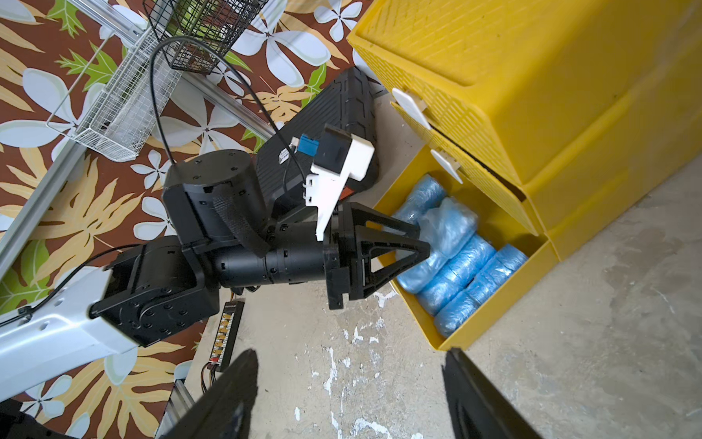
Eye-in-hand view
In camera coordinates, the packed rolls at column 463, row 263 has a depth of 28.5 centimeters.
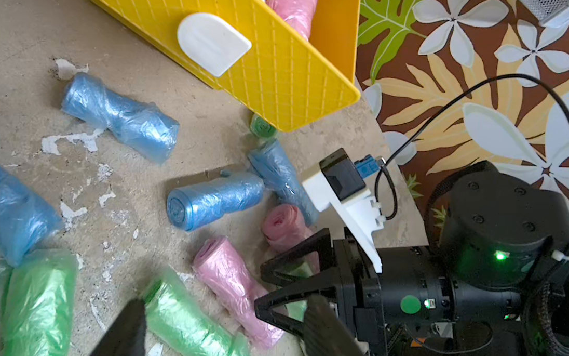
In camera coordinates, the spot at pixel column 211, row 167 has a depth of 38.3 centimeters.
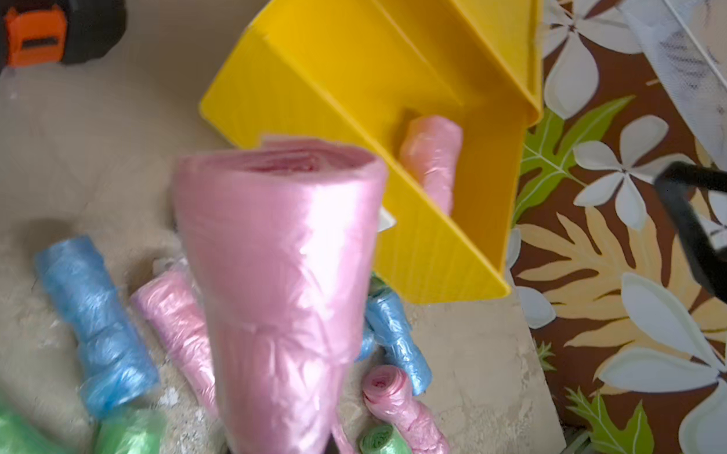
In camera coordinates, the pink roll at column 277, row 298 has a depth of 5.9 centimeters.
